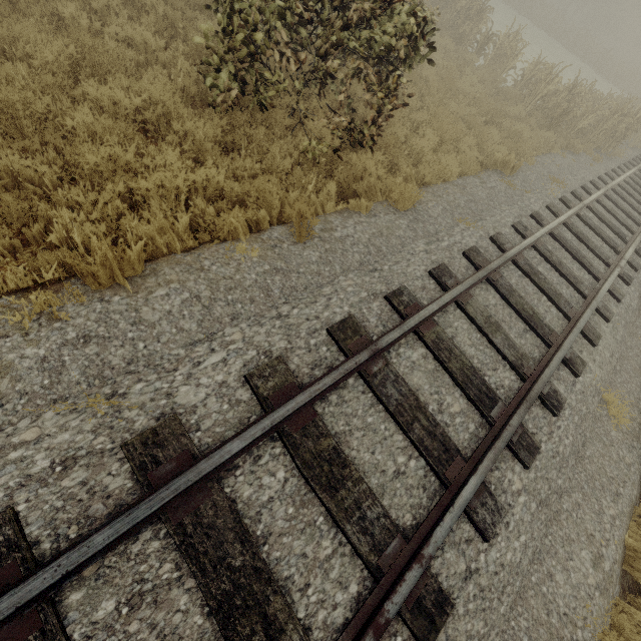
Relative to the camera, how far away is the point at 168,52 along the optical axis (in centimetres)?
606

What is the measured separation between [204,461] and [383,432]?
1686 millimetres

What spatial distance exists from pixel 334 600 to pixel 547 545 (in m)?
2.52

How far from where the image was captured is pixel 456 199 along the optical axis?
648cm

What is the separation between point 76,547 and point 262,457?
1.24 meters

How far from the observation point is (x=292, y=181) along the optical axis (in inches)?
203

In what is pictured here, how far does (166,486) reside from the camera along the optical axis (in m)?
2.12

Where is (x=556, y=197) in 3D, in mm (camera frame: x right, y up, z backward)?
(6048, 3146, -8219)

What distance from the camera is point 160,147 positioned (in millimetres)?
4664

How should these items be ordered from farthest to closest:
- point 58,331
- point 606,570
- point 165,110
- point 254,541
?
1. point 165,110
2. point 606,570
3. point 58,331
4. point 254,541

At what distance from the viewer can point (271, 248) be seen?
4.05 meters

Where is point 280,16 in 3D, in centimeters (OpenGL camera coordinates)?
(-51, 395, -416)

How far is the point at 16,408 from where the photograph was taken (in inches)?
92.2

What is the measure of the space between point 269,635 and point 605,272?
855 cm

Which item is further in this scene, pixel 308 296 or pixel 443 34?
pixel 443 34

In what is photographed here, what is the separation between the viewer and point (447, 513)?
2.73 metres

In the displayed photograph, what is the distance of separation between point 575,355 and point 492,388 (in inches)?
82.2

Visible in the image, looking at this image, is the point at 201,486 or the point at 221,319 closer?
the point at 201,486

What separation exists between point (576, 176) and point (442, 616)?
1224cm

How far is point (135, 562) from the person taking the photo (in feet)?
6.73

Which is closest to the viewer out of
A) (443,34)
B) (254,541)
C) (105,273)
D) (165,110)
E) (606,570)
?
(254,541)

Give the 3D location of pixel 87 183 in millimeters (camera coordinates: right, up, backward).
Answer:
(-2678, 1572, -3686)

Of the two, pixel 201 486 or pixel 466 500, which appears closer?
pixel 201 486
